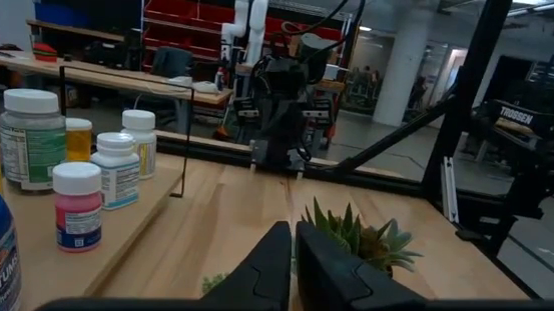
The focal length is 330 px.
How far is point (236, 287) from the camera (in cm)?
6.3
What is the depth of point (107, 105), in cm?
375.8
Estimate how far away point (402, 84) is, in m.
4.793
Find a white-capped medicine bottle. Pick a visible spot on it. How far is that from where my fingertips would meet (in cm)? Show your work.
Where the fingertips would meet: at (297, 239), depth ≈ 11.0 cm
White-capped medicine bottle: at (115, 156), depth ≈ 36.9 cm
Ahead = object depth − fingertip depth = 36.9 − 11.0 = 25.9 cm
Right of the fingertips ≈ -18.4 cm
Down from the fingertips ≈ -4.9 cm
Total distance = √(ahead² + right² + down²) = √(25.9² + (-18.4)² + (-4.9)²) = 32.1 cm
